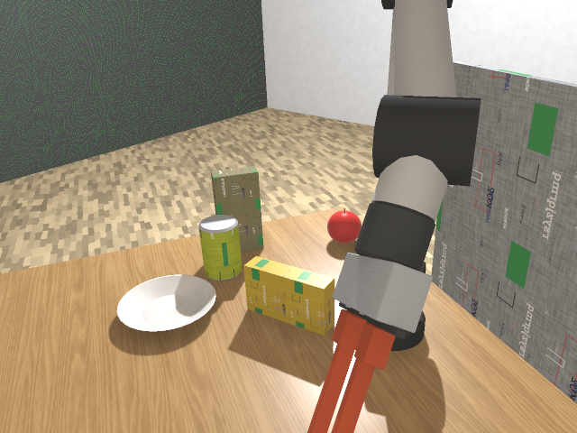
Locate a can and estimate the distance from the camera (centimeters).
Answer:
(220, 247), 92.6 centimeters

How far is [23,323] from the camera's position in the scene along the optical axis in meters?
0.864

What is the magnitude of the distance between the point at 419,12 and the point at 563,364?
86.1 cm

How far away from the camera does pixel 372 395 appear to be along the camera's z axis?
68.3cm

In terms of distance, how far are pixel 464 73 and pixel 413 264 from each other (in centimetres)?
89.2

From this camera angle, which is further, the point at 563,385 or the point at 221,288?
the point at 563,385

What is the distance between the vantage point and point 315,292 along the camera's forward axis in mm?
774

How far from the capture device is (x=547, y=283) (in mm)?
1051

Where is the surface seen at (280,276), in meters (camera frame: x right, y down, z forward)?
(-0.012, 0.096, 0.800)

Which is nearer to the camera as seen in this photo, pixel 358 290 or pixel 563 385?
pixel 358 290

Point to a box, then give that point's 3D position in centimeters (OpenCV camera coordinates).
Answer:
(290,294), at (0.4, 12.6, 80.3)

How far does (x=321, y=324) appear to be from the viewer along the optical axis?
0.793 metres

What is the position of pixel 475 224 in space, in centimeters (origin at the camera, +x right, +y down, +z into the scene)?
(46.4, 1.9, 123.6)

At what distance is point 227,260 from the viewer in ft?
3.087

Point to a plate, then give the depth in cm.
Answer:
(166, 302), 89.6 cm

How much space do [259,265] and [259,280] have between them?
0.025 meters

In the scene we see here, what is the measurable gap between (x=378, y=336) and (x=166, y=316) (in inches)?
21.28

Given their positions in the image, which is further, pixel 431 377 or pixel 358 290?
pixel 431 377

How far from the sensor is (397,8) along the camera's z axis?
58.1 cm

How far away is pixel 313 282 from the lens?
0.779m
